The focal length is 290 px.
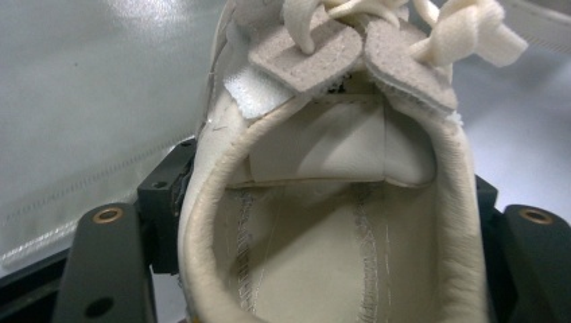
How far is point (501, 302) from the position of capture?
58 mm

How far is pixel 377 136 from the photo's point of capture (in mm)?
66

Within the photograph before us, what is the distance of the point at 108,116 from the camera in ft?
0.563

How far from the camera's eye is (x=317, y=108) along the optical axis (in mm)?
68

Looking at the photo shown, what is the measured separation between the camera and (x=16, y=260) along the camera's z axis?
0.130m

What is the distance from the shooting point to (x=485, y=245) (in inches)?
2.55

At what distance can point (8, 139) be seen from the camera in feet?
0.522

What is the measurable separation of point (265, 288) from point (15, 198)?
0.141 metres

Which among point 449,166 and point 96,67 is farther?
point 96,67

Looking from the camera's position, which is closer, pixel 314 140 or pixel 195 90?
pixel 314 140

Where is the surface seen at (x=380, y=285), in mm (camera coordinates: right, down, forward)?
(30, 39, 91)

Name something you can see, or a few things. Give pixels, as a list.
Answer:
- knotted laces (463,37)

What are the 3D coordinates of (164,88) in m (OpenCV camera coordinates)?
(-0.077, -0.047, 0.185)

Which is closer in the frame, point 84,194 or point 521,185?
point 84,194

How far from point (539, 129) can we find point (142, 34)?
290mm

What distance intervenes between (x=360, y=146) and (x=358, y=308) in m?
0.057

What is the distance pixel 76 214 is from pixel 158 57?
11.0 cm

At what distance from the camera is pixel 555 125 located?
21.3 cm
